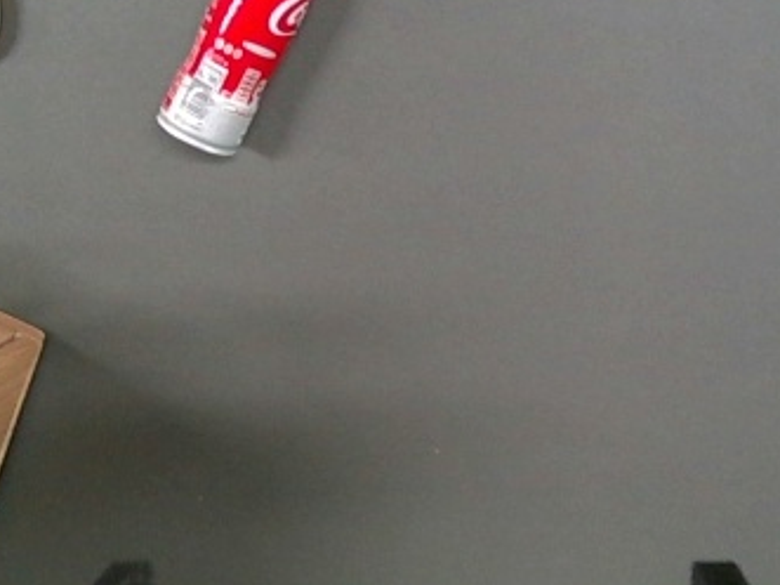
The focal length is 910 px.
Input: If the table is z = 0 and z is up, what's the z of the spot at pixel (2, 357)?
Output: 5.1 cm
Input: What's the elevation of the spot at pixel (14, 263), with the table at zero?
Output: 0.0 cm
